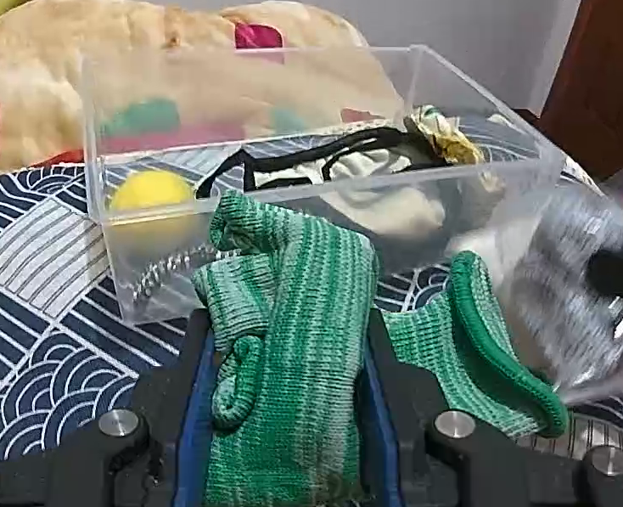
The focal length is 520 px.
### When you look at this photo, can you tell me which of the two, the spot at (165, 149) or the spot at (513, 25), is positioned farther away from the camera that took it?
the spot at (513, 25)

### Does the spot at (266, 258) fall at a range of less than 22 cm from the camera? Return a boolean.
true

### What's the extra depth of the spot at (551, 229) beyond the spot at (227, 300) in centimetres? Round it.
7 cm

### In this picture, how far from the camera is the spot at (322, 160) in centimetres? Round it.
33 cm

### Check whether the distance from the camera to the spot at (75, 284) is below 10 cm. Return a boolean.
false

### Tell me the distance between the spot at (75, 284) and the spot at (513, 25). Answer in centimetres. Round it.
227 cm

